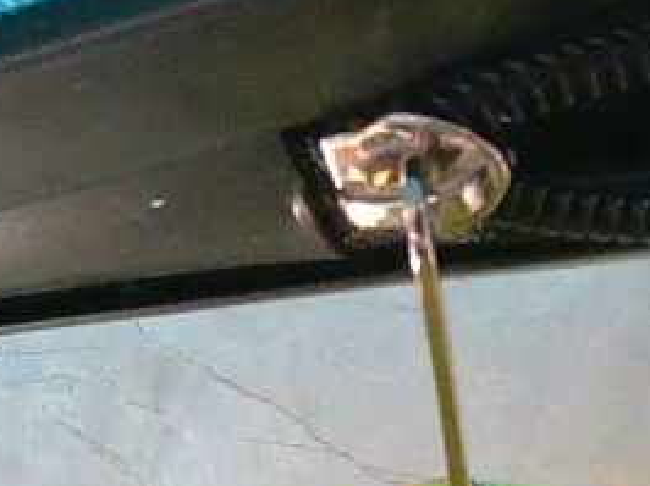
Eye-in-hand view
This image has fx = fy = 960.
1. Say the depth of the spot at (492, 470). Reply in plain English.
The spot at (492, 470) sits about 6.4 inches away.
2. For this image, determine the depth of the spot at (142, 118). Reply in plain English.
The spot at (142, 118) sits about 2.6 inches away.
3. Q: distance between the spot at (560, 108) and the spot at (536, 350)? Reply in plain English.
Best guess: 4.0 inches.
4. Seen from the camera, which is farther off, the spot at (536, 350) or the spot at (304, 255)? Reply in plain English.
It's the spot at (536, 350).
